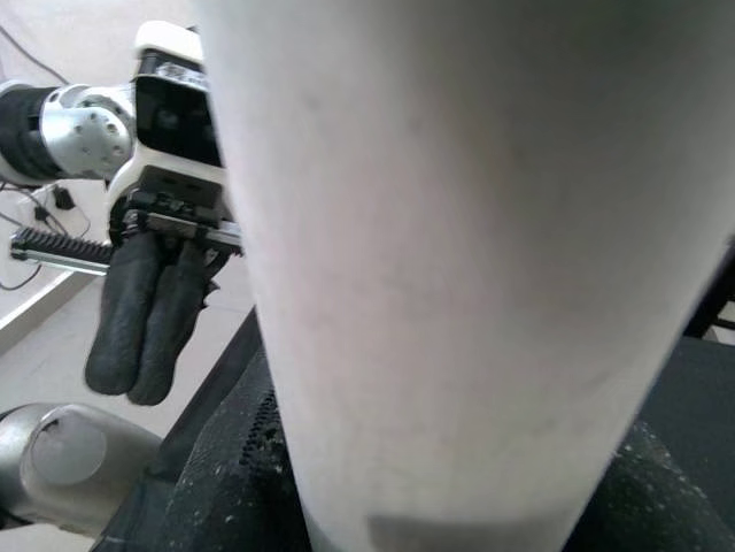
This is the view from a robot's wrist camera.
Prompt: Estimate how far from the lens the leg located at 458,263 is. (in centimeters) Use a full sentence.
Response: Along the camera's viewing axis, the leg located at 458,263 is 4.6 cm out.

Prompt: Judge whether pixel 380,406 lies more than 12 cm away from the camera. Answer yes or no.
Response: No.

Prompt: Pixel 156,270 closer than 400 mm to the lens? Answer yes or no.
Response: Yes.

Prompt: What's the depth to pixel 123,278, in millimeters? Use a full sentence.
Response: Looking through the camera, pixel 123,278 is about 177 mm away.

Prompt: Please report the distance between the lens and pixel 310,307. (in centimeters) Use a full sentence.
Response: In camera coordinates, pixel 310,307 has a depth of 5.2 cm.

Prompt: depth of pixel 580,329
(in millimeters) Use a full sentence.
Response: The depth of pixel 580,329 is 48 mm.

